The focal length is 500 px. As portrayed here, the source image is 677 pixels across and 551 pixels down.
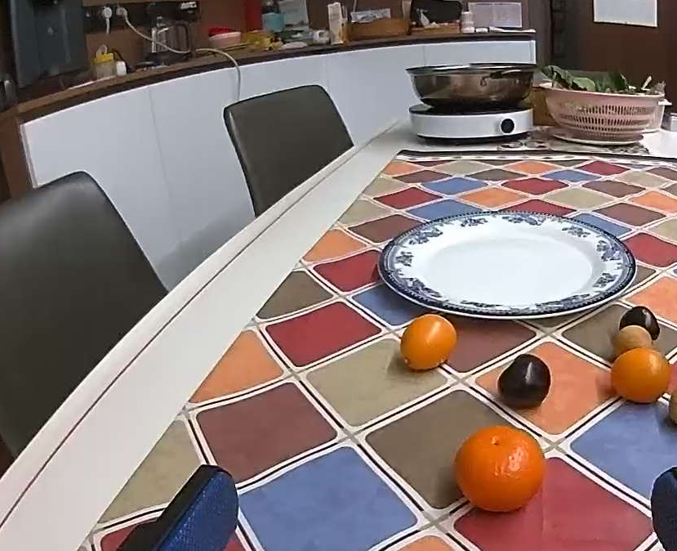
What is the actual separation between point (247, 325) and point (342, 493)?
191 mm

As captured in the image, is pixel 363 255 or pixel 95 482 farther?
pixel 363 255

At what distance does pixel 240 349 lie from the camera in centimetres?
36.2

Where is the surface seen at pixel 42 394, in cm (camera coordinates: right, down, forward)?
(-45.6, 15.9, 65.0)

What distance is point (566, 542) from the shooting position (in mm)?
174

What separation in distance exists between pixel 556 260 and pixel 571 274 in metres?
0.03

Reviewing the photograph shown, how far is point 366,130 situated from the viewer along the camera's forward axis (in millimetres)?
2147

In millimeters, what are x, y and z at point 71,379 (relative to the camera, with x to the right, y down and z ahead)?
(-424, 146, 695)

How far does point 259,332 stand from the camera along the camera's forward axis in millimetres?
379

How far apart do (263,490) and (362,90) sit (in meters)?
2.06

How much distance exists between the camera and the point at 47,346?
67.9cm

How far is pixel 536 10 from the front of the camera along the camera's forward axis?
1929 millimetres

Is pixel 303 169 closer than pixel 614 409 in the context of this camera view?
No

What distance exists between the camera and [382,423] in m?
0.27

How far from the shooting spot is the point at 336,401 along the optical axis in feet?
0.96

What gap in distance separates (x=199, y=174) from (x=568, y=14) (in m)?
1.92

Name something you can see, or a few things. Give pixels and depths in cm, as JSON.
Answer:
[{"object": "bare plate", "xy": [508, 262], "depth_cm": 42.0}, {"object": "mandarin", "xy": [500, 468], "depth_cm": 18.6}]

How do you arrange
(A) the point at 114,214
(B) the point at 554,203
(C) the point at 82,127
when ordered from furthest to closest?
(C) the point at 82,127 > (A) the point at 114,214 > (B) the point at 554,203
